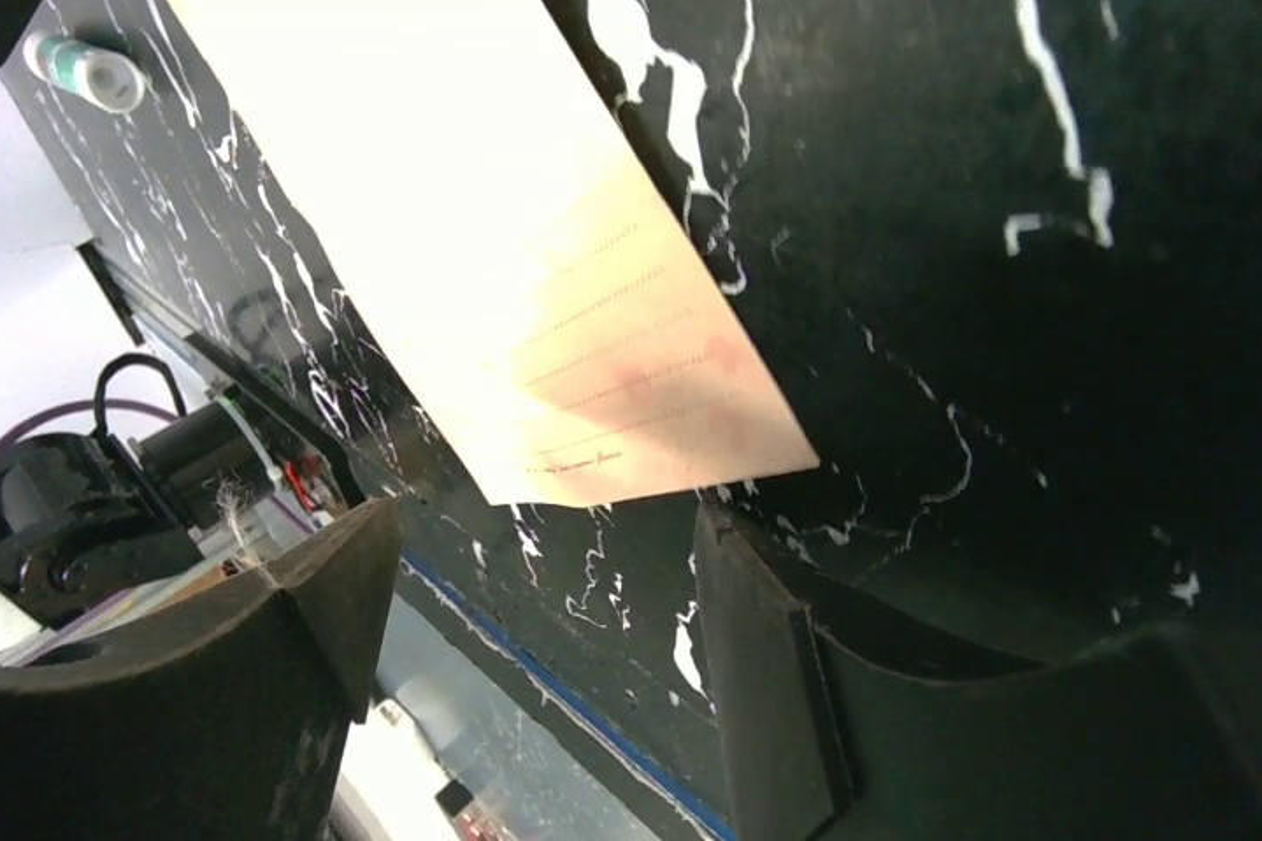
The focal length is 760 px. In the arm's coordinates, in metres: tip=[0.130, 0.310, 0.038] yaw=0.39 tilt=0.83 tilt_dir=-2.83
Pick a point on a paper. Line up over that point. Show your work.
Paper: at (562, 339)
Spot straight below the gripper: (632, 450)
Gap right in the picture ≈ -0.021 m
Gap up in the picture ≈ 0.018 m
Picture right, in the arm's axes = (cos(yaw), sin(yaw)) = (cos(0.39), sin(0.39)) = (0.925, 0.380)
Picture up, in the arm's axes = (-sin(yaw), cos(yaw)) = (-0.380, 0.925)
Move = gap right × picture right + gap up × picture up = -0.021 × (0.925, 0.380) + 0.018 × (-0.380, 0.925) = (-0.026, 0.009) m
New position = tip + move = (0.130, 0.310) + (-0.026, 0.009) = (0.104, 0.319) m
Distance to move = √((-0.026)² + 0.009²) = 0.028 m
Lined up before the move (within 0.02 m)? 0.028 ≥ 0.02, so no
